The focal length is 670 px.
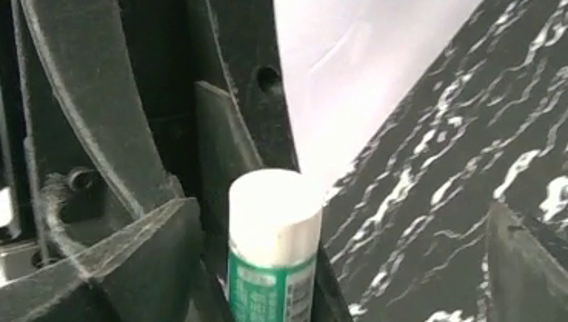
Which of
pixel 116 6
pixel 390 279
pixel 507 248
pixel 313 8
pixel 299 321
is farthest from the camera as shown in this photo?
pixel 313 8

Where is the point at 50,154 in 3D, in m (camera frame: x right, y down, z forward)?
(-0.060, -0.002, 0.182)

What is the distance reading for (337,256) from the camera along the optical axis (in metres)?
0.703

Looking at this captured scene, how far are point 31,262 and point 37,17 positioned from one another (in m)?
0.075

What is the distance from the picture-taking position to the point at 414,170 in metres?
0.662

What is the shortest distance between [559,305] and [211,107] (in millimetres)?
111

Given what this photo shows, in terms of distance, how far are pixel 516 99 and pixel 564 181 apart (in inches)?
4.32

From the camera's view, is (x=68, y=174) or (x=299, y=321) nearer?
(x=299, y=321)

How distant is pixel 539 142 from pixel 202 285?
458mm

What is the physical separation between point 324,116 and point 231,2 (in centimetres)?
59.5

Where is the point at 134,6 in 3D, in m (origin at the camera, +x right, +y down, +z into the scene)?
(-0.038, -0.040, 0.177)

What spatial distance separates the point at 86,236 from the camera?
0.616 feet

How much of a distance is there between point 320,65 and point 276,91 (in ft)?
1.865

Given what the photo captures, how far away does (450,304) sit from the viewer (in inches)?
21.58

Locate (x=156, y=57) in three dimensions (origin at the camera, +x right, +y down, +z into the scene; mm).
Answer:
(-33, -27, 181)

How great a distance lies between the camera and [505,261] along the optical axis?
0.129m

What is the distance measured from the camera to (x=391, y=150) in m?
0.710

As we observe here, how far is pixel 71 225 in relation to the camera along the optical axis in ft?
0.616

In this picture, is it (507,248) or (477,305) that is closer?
(507,248)

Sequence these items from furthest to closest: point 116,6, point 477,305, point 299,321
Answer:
point 477,305
point 116,6
point 299,321

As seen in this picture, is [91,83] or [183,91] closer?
[91,83]

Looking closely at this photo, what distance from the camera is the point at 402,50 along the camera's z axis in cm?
75.3

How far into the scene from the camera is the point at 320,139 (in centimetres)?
78.6
